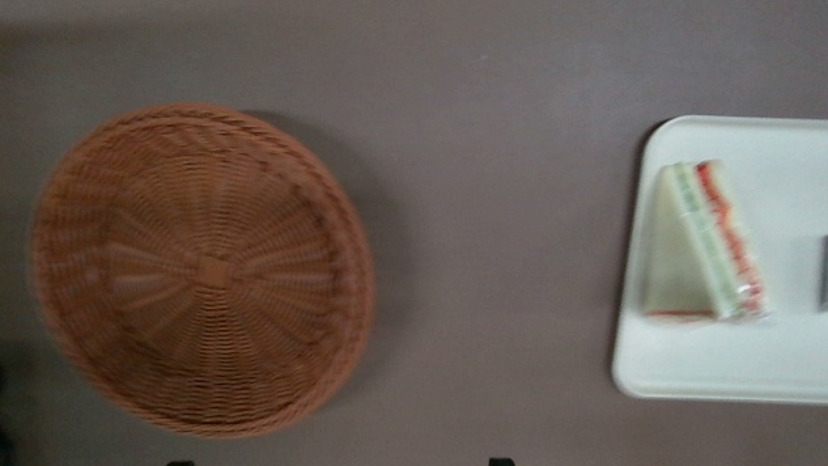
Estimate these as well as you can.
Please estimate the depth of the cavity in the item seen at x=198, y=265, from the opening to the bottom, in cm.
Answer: 4.3 cm
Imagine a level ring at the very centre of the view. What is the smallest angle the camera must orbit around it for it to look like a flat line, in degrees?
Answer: 81°
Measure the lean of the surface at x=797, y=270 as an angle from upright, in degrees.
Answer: 89°
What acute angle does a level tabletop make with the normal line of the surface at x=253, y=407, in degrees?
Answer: 43°
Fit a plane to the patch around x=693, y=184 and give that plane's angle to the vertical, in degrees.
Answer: 46°
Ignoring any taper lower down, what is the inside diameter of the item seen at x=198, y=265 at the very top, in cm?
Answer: 27.4 cm
